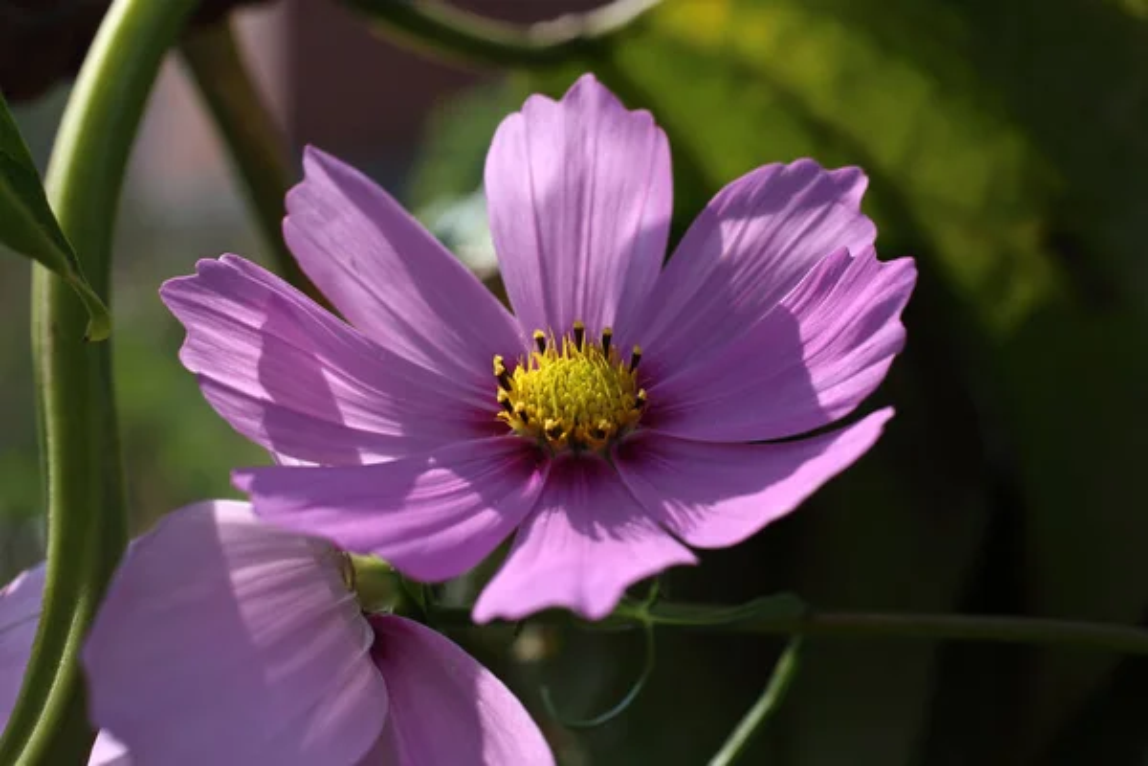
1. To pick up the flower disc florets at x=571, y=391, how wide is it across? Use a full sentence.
A gripper closing on the flower disc florets at x=571, y=391 needs an opening of about 1.6cm.
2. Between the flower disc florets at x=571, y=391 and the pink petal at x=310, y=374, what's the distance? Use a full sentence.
Taking depth into account, the flower disc florets at x=571, y=391 and the pink petal at x=310, y=374 are 3.9cm apart.
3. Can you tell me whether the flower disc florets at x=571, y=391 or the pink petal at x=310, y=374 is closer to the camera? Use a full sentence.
Between the flower disc florets at x=571, y=391 and the pink petal at x=310, y=374, the one closer to the camera is the pink petal.
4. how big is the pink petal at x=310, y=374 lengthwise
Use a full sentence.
The maximum extent of the pink petal at x=310, y=374 is roughly 3.3cm.
